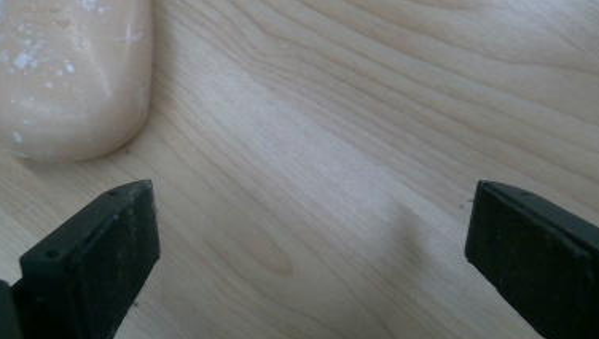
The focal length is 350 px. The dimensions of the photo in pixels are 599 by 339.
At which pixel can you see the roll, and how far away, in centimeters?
(59, 64), 10.0 centimeters

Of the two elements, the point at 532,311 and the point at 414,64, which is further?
the point at 414,64

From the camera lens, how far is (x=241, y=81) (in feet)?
0.426

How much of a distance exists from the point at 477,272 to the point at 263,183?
0.077 m

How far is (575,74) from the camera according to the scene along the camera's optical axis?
0.448 feet

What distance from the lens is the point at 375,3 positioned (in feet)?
0.462

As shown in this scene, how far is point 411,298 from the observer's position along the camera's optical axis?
11.3 centimetres

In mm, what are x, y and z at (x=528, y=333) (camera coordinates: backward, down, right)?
(-112, 53, 73)

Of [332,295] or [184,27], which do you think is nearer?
[332,295]

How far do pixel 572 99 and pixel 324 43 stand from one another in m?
0.095

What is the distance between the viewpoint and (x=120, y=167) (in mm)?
120

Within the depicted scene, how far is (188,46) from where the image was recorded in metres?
0.133

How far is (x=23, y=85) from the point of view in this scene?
9.8 centimetres

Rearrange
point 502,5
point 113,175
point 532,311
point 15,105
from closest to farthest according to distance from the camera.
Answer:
point 532,311 → point 15,105 → point 113,175 → point 502,5

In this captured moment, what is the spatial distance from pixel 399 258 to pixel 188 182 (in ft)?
0.250

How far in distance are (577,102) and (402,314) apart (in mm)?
103

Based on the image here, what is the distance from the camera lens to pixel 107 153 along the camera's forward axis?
0.396 feet

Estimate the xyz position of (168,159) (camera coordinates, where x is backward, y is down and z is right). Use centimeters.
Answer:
(-12.1, -0.3, -4.7)
